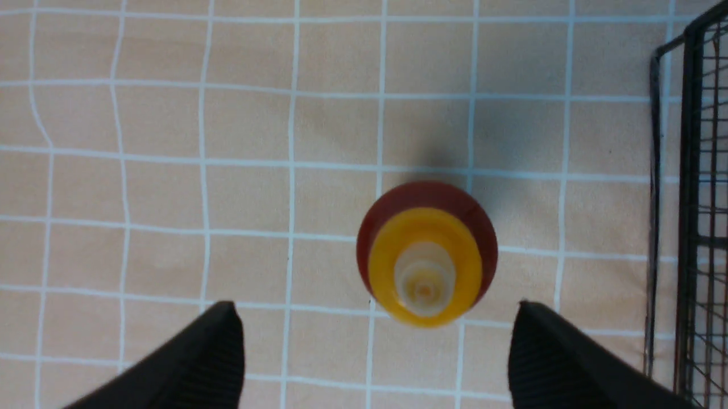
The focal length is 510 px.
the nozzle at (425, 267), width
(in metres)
0.015 m
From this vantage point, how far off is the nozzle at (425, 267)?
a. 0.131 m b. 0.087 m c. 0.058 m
a
